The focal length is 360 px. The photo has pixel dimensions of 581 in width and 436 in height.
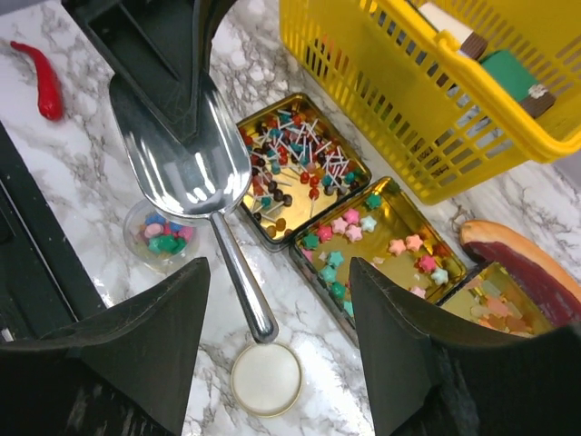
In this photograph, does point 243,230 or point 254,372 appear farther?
point 243,230

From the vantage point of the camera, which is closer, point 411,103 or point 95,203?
point 411,103

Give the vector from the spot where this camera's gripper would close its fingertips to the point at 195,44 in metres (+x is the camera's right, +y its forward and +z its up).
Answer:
(-0.050, 0.054, 0.121)

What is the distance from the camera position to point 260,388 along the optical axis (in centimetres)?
42.9

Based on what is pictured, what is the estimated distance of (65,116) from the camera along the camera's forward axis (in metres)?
0.51

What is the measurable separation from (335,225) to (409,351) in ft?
1.38

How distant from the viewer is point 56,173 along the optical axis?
1.583 feet

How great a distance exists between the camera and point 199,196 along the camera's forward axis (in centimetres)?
17.8

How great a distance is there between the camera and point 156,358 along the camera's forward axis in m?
0.09

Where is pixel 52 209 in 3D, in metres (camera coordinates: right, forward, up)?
(-0.318, 0.466, 0.014)

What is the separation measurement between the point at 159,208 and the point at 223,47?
507 millimetres

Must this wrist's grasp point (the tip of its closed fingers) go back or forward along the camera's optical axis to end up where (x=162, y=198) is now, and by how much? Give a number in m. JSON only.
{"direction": "forward", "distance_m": 0.023}

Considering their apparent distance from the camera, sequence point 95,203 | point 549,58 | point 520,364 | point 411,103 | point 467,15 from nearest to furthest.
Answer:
point 520,364
point 411,103
point 95,203
point 549,58
point 467,15

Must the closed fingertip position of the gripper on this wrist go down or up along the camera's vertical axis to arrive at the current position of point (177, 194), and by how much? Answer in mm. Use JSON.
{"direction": "up", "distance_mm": 32}

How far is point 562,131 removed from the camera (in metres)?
0.36

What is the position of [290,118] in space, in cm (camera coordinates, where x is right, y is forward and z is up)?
(-0.4, 54.1, 15.4)

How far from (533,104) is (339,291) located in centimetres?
38.9

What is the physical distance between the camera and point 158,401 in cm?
9.0

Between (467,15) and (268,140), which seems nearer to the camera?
(268,140)

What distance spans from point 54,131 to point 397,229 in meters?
0.51

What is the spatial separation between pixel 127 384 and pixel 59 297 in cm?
44.4

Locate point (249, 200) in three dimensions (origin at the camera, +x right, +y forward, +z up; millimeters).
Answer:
(-61, 498, 27)

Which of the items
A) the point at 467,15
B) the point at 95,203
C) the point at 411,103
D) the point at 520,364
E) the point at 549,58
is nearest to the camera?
the point at 520,364

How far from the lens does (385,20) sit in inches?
15.01

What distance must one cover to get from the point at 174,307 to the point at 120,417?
0.03 metres

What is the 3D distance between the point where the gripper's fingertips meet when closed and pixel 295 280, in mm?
336

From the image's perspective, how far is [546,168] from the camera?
1.979 ft
